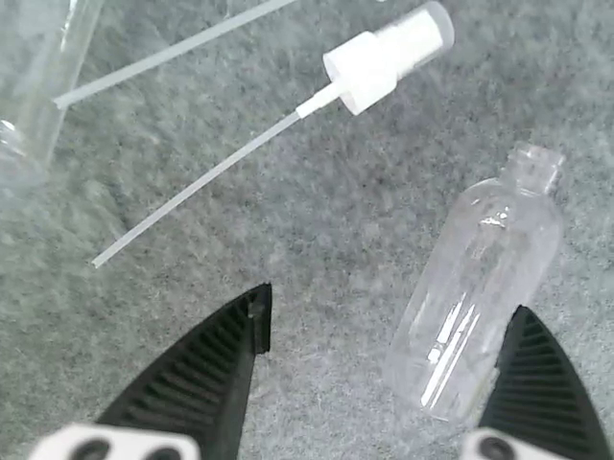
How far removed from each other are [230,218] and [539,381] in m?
0.123

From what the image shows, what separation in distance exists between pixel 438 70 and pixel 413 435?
0.599ft

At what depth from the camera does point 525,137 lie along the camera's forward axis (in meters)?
0.184

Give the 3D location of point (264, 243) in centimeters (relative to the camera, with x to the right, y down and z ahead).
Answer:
(-2.2, 0.5, 18.2)

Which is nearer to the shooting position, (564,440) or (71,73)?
(564,440)

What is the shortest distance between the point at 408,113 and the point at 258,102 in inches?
2.34

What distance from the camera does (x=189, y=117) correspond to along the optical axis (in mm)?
161

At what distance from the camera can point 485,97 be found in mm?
176

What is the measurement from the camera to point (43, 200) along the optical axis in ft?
0.537

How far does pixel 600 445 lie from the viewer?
7.5 cm

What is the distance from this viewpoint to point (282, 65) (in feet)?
0.525

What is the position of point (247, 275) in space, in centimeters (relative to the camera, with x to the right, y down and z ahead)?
(-3.0, 1.9, 18.6)

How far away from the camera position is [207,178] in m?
0.163

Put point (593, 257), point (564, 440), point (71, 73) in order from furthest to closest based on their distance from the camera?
point (593, 257)
point (71, 73)
point (564, 440)

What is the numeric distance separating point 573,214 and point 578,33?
7.8 cm

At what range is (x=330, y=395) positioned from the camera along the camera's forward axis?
214mm

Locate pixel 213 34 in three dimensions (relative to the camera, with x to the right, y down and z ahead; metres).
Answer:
(-0.036, -0.070, 0.153)

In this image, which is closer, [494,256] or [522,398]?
[522,398]

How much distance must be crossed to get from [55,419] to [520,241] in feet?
0.741

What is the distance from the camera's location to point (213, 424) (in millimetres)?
85

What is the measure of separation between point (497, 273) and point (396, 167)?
0.244 feet

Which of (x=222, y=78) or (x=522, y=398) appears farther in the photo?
(x=222, y=78)

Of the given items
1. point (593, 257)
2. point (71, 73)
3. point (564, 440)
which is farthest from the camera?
point (593, 257)
